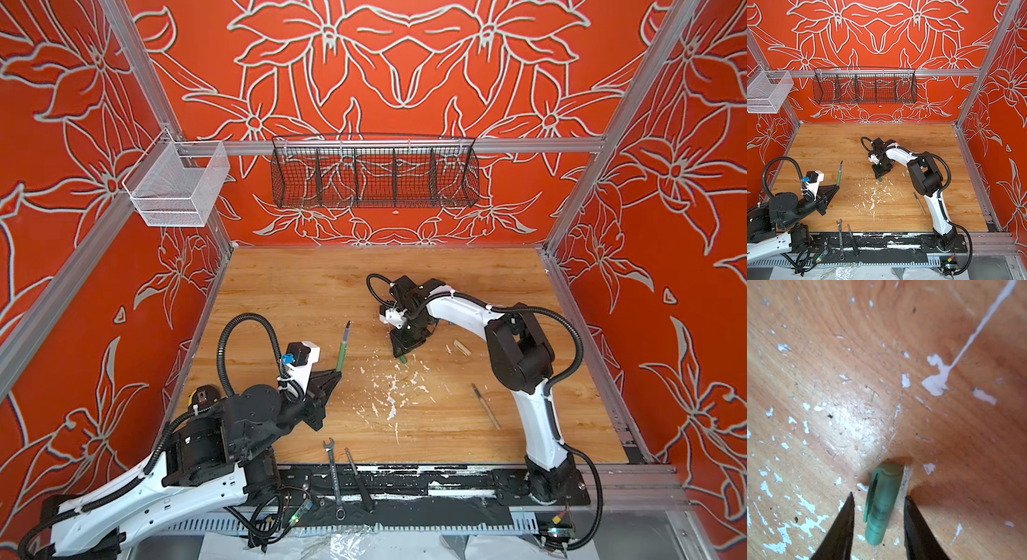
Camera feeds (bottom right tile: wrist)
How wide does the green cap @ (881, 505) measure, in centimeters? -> 1.8
